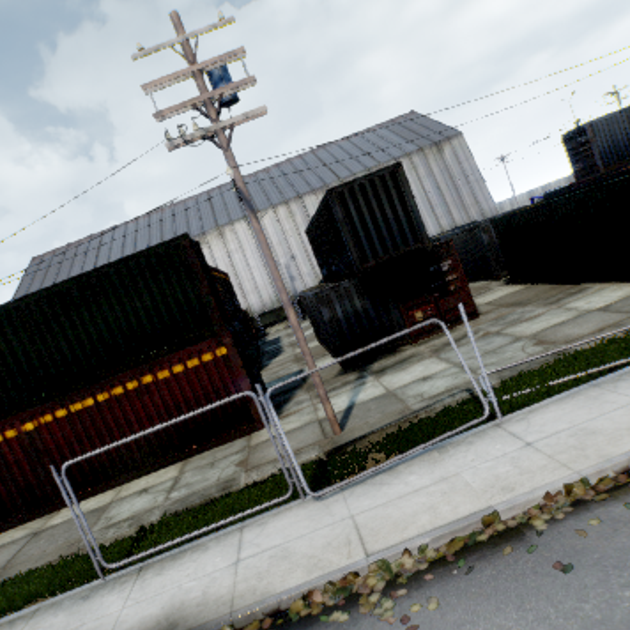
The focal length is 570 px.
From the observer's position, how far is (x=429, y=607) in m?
6.05

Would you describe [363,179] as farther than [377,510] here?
Yes

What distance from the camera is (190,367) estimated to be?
52.8ft

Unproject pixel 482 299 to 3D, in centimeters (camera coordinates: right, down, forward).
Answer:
(713, -59, 2448)

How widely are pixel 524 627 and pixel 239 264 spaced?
169 ft

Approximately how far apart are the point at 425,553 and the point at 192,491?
288 inches

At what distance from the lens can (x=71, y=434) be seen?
1588 centimetres

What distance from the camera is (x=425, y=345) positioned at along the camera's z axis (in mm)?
19300

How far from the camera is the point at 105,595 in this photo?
8989 millimetres

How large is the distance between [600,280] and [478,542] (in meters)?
14.2

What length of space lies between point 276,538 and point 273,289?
46.5 meters

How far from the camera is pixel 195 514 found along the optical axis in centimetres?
1124

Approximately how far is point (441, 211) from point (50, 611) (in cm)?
5196

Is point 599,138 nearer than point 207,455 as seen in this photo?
No

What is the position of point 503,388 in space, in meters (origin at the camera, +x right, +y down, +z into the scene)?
(3.87, 1.54, 11.71)

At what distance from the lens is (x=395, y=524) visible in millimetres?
7746

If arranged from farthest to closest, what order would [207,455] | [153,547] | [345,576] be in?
1. [207,455]
2. [153,547]
3. [345,576]

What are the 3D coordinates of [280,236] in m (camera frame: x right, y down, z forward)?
(-3.46, -7.58, 55.69)

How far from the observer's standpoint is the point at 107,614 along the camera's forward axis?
8.28m

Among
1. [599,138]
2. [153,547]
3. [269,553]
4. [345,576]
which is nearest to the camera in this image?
[345,576]

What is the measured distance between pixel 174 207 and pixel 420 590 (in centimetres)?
6304

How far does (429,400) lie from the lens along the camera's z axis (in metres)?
12.9

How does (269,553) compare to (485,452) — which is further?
(485,452)
